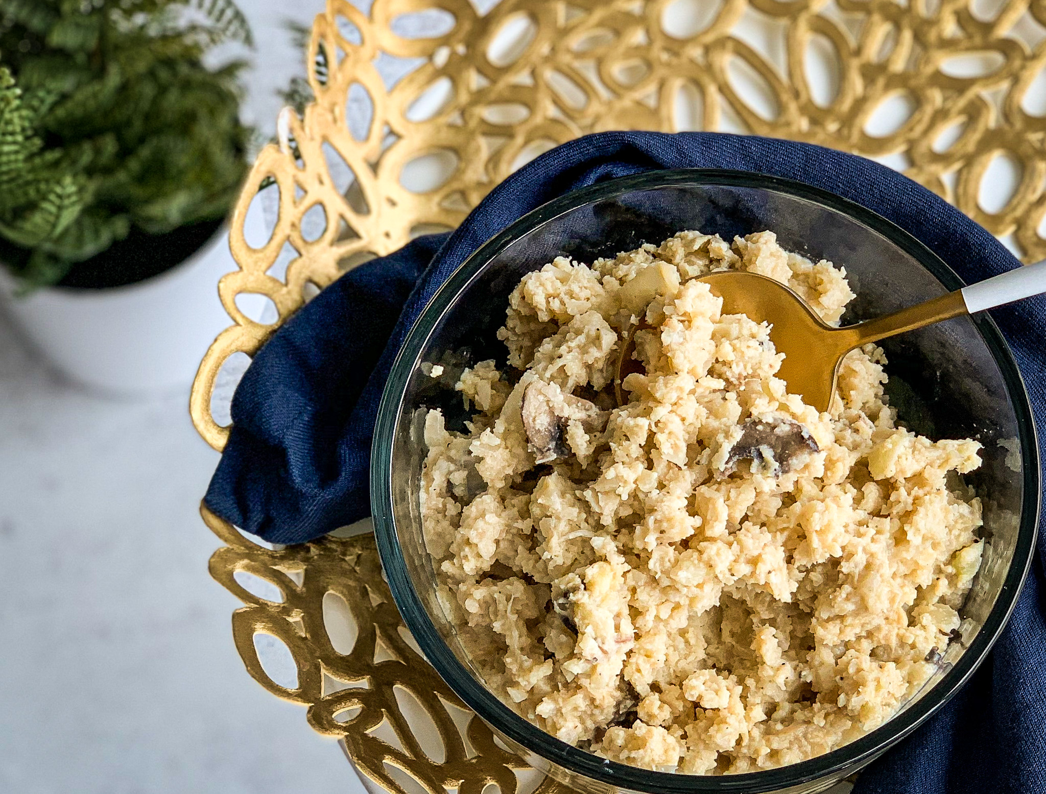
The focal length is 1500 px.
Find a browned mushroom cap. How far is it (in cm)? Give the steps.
Location: (772, 444)
Endpoints: (730, 449), (816, 441)
Apparent span = √((816 - 730)² + (449 - 441)²) = 86 px
Actual span ≈ 2.4 cm
Distance = focal length × actual span / apparent span = 1500 × 2.4 / 86 = 41.9 cm
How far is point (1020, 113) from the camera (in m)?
0.547
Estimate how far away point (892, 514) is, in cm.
42.6
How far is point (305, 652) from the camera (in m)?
0.485
